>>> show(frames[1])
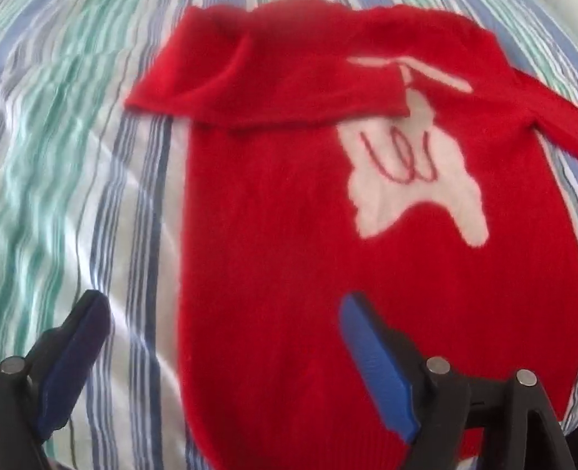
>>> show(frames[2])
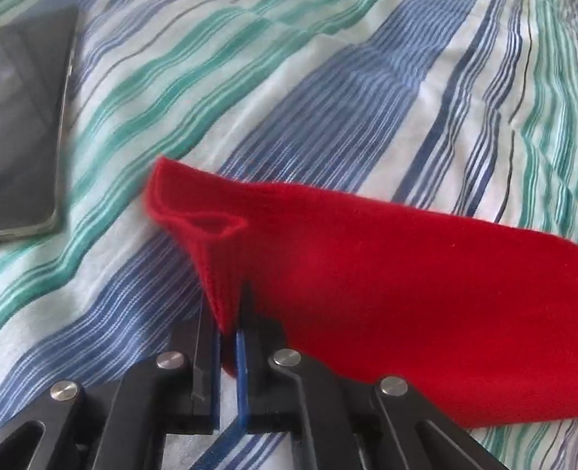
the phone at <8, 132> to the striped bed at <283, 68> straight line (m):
0.125
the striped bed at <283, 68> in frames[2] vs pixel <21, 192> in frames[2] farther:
striped bed at <283, 68> in frames[2]
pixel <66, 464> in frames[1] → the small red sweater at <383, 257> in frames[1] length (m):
0.241
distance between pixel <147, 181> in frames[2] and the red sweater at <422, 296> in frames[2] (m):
0.103
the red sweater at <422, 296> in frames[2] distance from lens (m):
0.114
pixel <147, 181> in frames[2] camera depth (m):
0.106
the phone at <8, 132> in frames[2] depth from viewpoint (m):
0.103
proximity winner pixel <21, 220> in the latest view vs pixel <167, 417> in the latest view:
pixel <167, 417> in the latest view
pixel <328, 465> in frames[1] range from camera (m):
0.166
